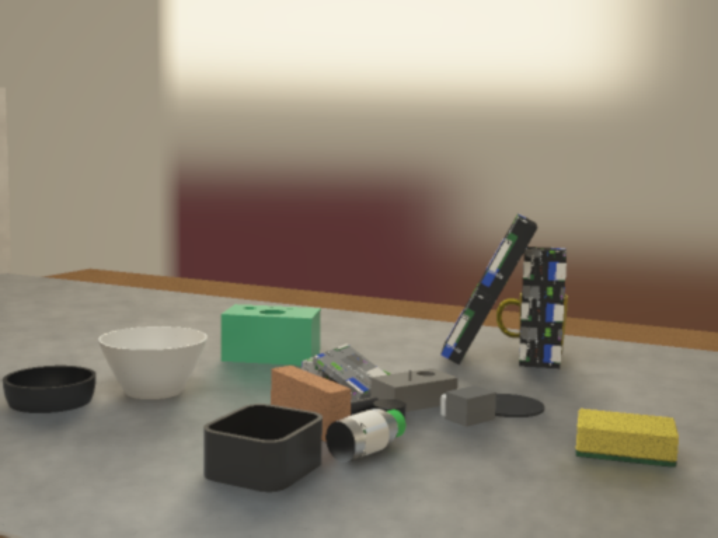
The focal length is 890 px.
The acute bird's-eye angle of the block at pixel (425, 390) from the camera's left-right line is 32 deg.
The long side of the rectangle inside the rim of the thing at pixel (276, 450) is 9.7 cm.
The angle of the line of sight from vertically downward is 82 deg.
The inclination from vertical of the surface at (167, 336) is 18 deg.
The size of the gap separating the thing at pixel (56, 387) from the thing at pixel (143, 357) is 1.8 cm.
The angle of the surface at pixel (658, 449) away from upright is 0 deg.
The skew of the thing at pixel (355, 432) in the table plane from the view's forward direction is 42 deg.
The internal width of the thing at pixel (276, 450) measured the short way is 8.4 cm.
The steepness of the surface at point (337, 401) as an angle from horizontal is 90 deg.
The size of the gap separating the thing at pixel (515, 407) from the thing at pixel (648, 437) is 8.5 cm.
